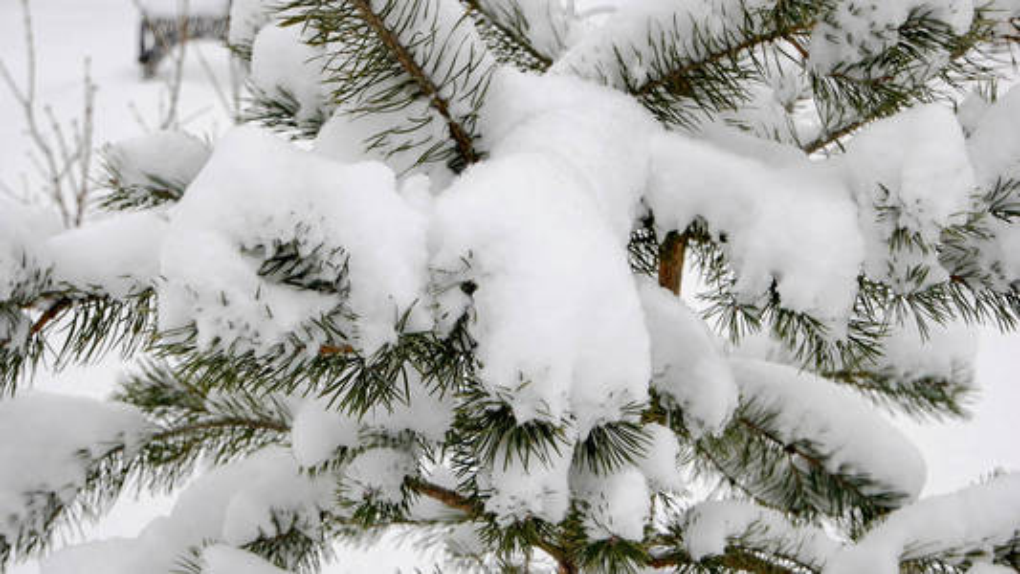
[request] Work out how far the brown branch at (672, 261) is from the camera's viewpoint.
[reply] 101.9 cm
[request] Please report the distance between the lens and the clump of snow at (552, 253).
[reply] 67.7 cm
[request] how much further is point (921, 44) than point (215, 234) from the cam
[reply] 20.5 cm
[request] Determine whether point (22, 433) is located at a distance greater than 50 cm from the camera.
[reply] yes
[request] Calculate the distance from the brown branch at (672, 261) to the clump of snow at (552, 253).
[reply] 37.2 cm
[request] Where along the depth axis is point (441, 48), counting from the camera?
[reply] 78.4 cm
